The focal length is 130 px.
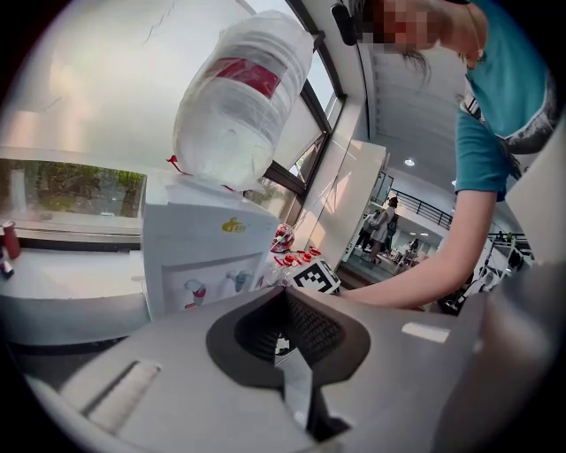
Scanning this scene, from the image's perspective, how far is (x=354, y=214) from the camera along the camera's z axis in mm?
1282

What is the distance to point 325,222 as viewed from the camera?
56.41 inches

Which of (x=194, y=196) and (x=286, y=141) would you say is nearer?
(x=194, y=196)

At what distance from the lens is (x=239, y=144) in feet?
0.707

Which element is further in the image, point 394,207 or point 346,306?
point 394,207

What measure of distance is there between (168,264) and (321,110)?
163.1 centimetres

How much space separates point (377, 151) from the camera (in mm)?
1144

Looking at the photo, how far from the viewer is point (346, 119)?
130.8 centimetres

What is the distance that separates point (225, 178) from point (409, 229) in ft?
23.239

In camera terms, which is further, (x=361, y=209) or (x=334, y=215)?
(x=334, y=215)

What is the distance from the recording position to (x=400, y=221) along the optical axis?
4821 mm

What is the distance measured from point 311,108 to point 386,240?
9.792 feet

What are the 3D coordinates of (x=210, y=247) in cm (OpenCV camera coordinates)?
(-12.9, 4.0, 21.6)

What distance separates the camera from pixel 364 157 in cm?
121.8

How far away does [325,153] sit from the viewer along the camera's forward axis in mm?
1435

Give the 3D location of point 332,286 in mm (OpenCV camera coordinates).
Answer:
(85, 109, 215)

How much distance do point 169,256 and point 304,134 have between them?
1.517 m

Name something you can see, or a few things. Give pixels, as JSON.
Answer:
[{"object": "big clear bottle", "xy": [239, 106]}]
